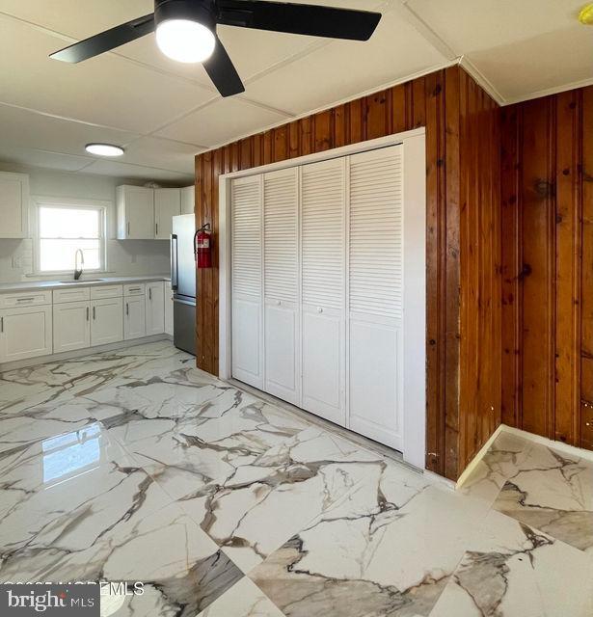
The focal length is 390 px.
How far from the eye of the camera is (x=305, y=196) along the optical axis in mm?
3117

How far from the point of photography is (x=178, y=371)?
14.6 ft

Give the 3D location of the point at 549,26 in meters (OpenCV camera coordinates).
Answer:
(1.18, -1.32, 1.82)

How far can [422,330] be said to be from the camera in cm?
235

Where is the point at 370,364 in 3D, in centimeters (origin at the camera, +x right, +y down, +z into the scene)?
(52, 40, 275)

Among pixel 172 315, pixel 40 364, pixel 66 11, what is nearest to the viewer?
pixel 66 11

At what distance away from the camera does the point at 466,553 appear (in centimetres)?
179

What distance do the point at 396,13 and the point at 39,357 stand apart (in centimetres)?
496

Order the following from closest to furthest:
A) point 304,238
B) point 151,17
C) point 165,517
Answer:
1. point 151,17
2. point 165,517
3. point 304,238

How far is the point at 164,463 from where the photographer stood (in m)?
2.54

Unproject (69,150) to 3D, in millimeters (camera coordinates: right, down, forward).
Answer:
(-2400, -1670, 4117)

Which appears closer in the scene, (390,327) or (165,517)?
(165,517)

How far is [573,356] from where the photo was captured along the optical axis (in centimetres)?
265

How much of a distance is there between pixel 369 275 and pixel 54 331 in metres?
4.06

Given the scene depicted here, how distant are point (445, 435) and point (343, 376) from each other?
865 mm

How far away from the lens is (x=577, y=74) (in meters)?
2.33

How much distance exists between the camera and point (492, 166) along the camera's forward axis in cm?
263

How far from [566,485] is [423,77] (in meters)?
2.55

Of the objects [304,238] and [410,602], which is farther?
[304,238]

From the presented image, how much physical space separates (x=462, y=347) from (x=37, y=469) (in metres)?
2.71

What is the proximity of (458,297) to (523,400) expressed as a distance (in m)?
1.30

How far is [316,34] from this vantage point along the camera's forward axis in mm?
1421

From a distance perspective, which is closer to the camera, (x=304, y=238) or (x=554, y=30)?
(x=554, y=30)
